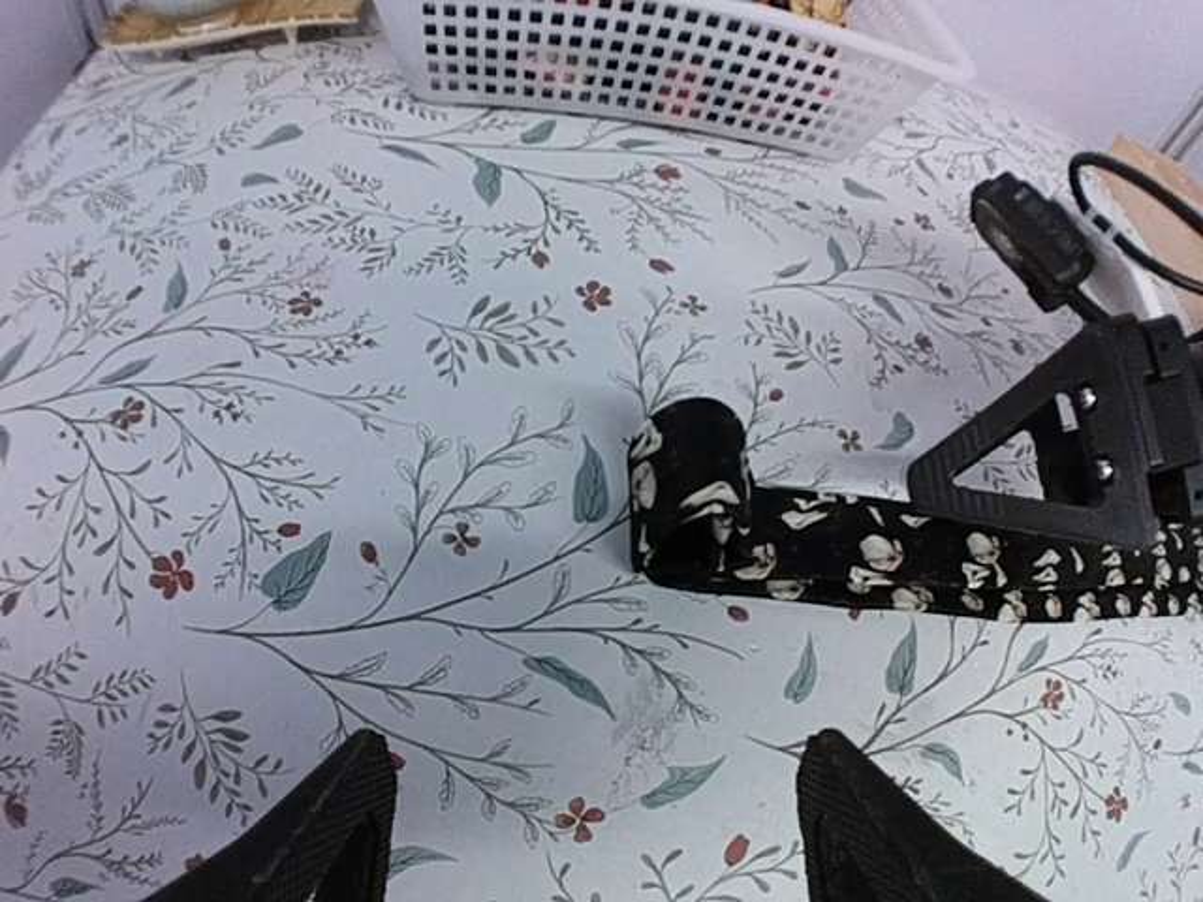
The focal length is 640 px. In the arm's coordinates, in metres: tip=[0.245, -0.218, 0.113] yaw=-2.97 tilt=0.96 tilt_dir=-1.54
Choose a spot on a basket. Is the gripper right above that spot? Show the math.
Basket: at (741, 70)
Where the gripper would land: (533, 764)
Gap right in the picture ≈ 0.086 m
Gap up in the picture ≈ 0.309 m
Picture right, in the arm's axes = (cos(yaw), sin(yaw)) = (cos(-2.97), sin(-2.97)) = (-0.985, -0.171)
Picture up, in the arm's axes = (-sin(yaw), cos(yaw)) = (0.171, -0.985)
Move = gap right × picture right + gap up × picture up = 0.086 × (-0.985, -0.171) + 0.309 × (0.171, -0.985) = (-0.032, -0.319) m
New position = tip + move = (0.245, -0.218) + (-0.032, -0.319) = (0.213, -0.537) m
Distance to move = √((-0.032)² + (-0.319)²) = 0.321 m
Lined up (within 0.02 m)? 0.321 ≥ 0.02, so no
